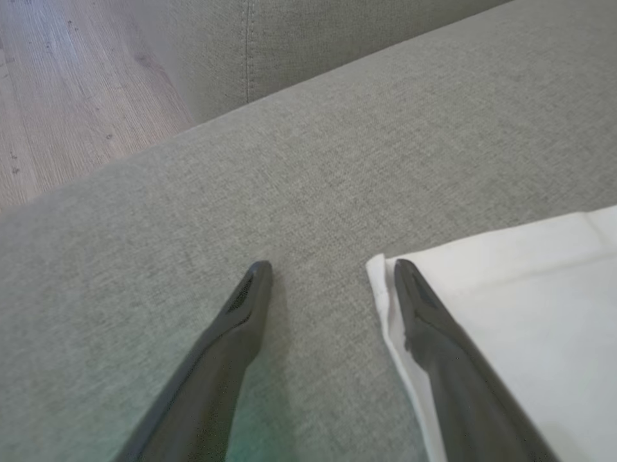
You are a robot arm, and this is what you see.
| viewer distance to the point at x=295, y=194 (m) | 0.122 |
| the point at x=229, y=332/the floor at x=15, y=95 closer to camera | point at x=229, y=332 |
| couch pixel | x=369, y=160 |
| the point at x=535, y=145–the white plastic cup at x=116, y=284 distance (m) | Not in the image. |
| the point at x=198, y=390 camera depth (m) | 0.061 |
